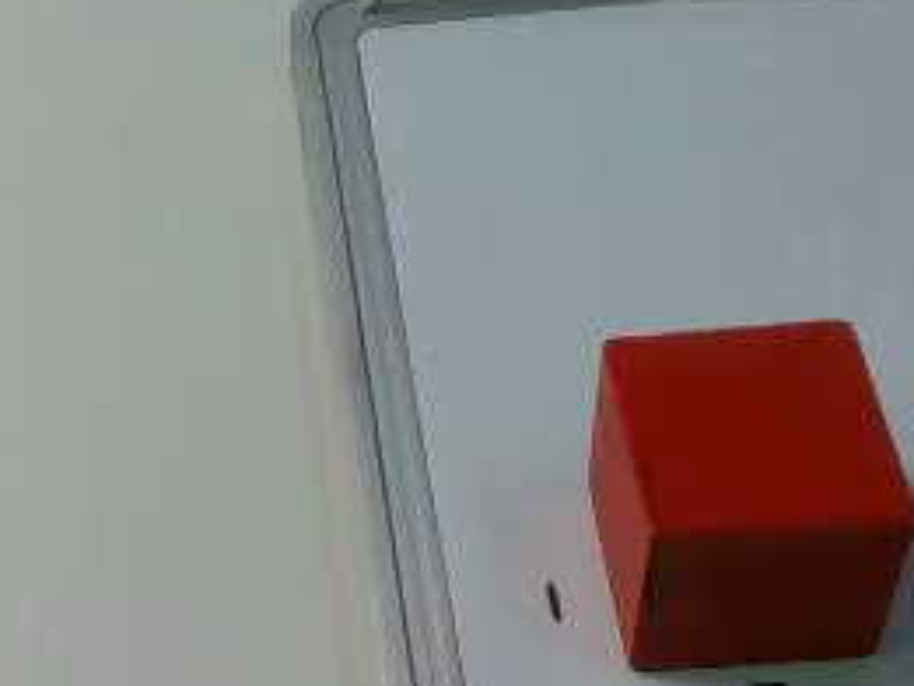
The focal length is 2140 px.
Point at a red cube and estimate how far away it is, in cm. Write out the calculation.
Location: (747, 491)
Edges: (739, 326), (766, 664)
Size in the image = √((766 − 739)² + (664 − 326)²) = 339 px
Physical size ≈ 6.9 cm
Distance = focal length × physical size ÷ size in the image = 2140 × 6.9 ÷ 339 = 43.6 cm
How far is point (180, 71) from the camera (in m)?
0.59
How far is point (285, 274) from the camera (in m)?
0.53
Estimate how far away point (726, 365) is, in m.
0.43
